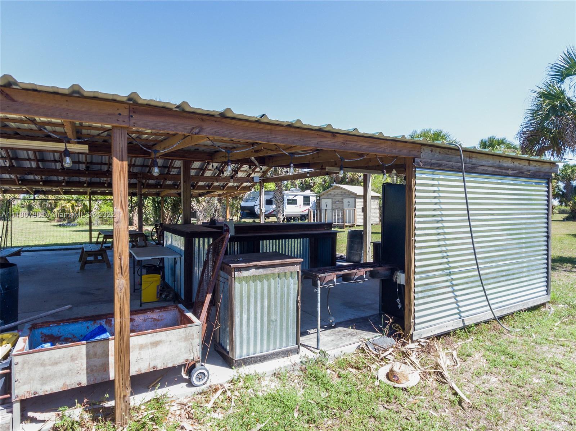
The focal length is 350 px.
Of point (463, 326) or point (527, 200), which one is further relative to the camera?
point (527, 200)

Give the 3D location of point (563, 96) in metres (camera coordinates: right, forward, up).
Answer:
(6.94, 8.75, 3.01)

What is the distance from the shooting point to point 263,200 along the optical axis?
484 inches

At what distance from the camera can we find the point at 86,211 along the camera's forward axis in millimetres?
22578

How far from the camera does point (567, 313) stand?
226 inches

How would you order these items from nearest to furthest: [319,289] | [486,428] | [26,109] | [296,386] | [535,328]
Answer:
[26,109]
[486,428]
[296,386]
[319,289]
[535,328]

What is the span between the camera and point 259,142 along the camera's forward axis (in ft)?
11.1

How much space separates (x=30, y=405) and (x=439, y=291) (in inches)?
177

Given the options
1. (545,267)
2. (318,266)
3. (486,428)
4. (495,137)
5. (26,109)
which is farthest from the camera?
(495,137)

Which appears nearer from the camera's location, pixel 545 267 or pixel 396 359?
pixel 396 359

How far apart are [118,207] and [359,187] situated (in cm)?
2494

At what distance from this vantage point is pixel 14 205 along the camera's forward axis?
23.7m

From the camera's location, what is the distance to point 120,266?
2.73 m

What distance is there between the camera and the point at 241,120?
10.5ft

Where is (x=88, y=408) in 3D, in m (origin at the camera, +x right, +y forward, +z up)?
(-1.63, 2.85, -1.58)

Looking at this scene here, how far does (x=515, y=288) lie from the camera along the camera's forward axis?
5543 mm

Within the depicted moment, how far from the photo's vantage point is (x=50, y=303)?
593 cm

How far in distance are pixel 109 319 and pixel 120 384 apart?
3.50ft

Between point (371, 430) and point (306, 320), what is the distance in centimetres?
249

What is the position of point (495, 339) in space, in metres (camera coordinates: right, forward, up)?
(2.79, 4.68, -1.67)

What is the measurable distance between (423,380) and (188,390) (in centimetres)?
238

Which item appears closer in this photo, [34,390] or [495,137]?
[34,390]

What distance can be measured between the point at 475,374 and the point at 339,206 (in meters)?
22.0
